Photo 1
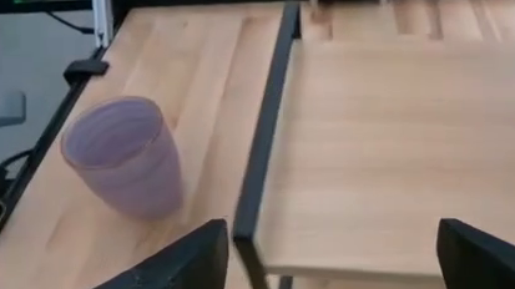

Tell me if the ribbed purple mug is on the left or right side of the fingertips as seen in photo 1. left
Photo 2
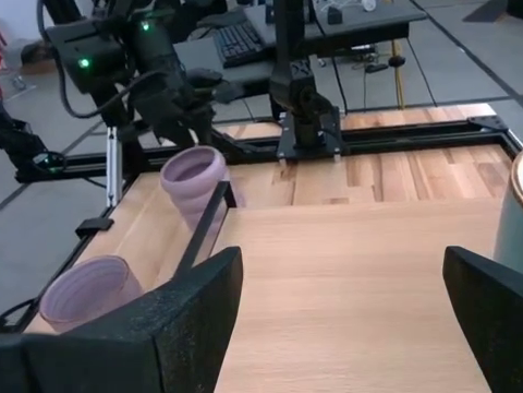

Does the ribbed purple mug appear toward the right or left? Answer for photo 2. left
